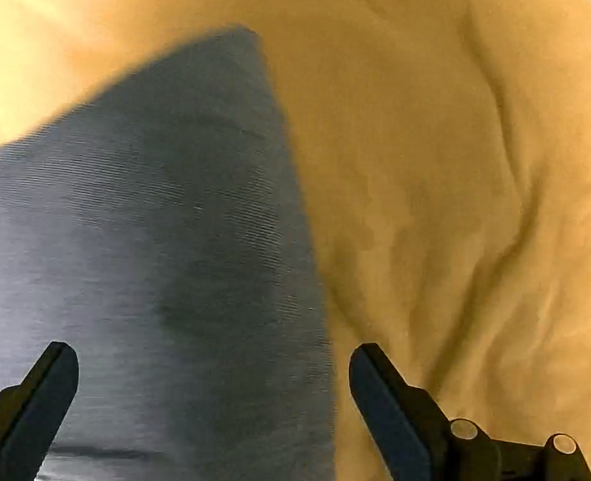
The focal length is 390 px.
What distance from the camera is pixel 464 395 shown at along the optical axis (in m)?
0.172

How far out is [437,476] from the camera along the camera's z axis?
7.0 cm

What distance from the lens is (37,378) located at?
0.082m

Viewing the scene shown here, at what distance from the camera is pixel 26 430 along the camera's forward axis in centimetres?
6.9

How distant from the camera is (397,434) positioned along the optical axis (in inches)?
3.49

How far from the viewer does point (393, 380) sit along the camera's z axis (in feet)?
0.329
